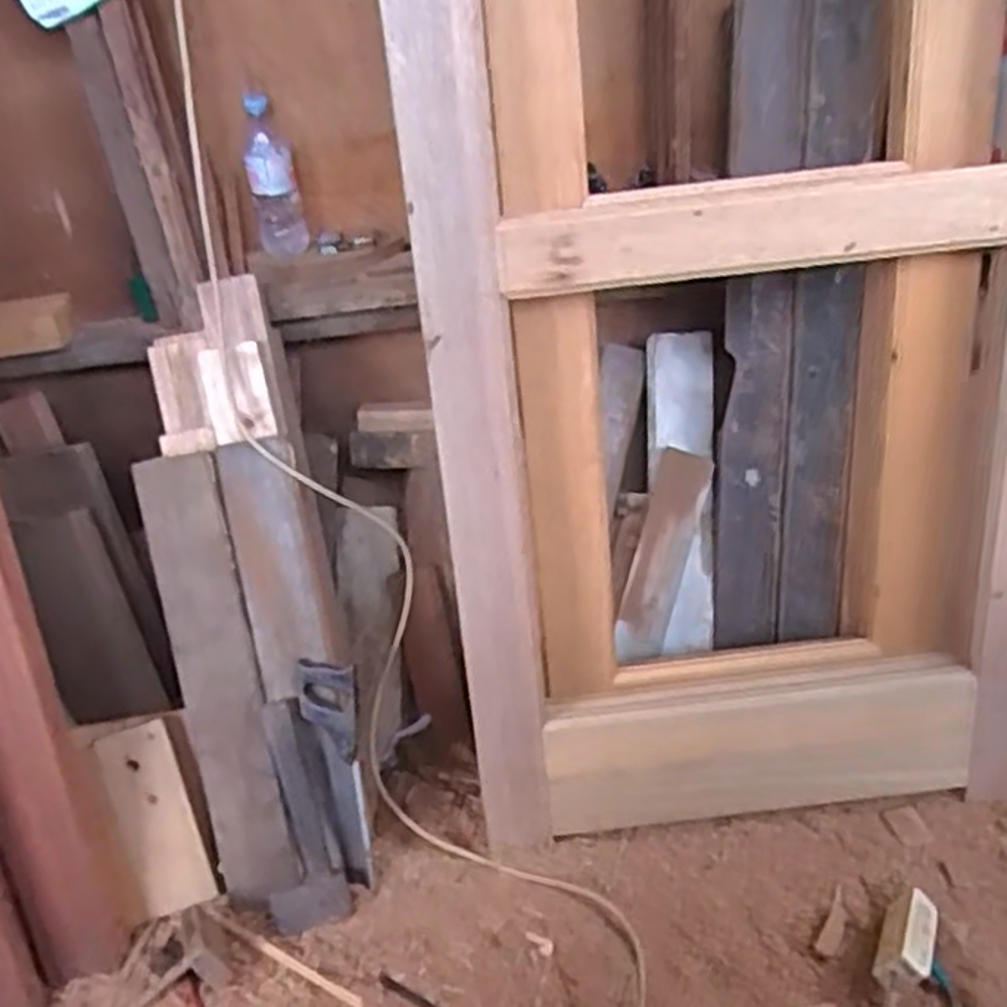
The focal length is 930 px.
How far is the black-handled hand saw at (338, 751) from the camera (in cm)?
137.4
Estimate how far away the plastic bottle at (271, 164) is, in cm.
144.6
